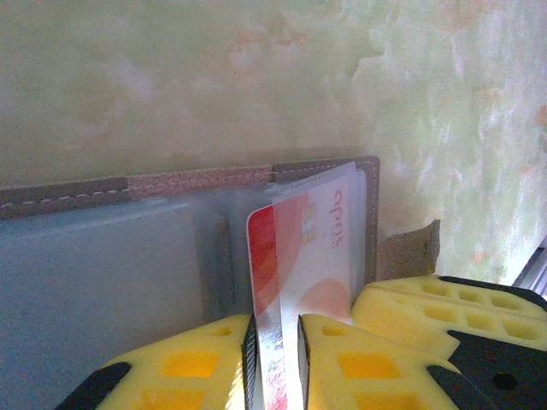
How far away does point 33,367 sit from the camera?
0.063 metres

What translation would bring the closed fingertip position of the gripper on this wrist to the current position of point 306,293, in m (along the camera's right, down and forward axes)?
(0.010, -0.001, 0.014)

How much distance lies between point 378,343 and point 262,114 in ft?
0.233

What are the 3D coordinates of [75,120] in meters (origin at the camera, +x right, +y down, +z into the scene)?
(-0.042, -0.018, 0.070)

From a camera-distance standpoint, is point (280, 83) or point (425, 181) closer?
point (280, 83)

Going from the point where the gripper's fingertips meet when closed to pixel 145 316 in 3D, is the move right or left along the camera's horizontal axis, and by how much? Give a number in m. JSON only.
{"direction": "left", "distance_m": 0.030}

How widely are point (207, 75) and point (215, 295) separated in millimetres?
59

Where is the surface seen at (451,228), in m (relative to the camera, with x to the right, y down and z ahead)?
(0.116, 0.015, 0.217)

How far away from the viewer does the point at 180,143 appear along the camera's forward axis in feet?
0.285

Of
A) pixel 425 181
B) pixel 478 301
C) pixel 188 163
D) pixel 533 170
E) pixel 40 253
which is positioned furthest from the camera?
pixel 533 170

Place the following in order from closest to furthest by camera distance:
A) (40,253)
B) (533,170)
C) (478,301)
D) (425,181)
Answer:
(40,253) → (478,301) → (425,181) → (533,170)

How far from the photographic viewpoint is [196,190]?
0.288 feet

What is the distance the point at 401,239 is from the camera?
0.550 feet

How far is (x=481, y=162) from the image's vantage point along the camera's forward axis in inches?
9.57

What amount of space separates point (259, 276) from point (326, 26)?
0.090 m

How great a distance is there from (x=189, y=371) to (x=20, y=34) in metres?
0.074

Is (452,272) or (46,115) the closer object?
(46,115)

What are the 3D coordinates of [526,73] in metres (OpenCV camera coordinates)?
(0.227, -0.118, 0.299)

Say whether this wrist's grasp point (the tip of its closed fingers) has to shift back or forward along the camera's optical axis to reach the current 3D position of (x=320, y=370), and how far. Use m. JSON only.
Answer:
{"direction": "back", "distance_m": 0.033}

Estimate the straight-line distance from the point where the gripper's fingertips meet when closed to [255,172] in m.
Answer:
0.041

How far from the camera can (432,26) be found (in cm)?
17.3

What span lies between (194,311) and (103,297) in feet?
0.076

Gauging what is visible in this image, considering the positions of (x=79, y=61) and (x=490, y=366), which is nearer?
(x=79, y=61)

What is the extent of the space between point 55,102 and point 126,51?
1.9cm

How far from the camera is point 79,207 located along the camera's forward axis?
6.8cm

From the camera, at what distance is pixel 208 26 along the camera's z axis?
0.291 feet

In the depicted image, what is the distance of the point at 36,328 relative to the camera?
62mm
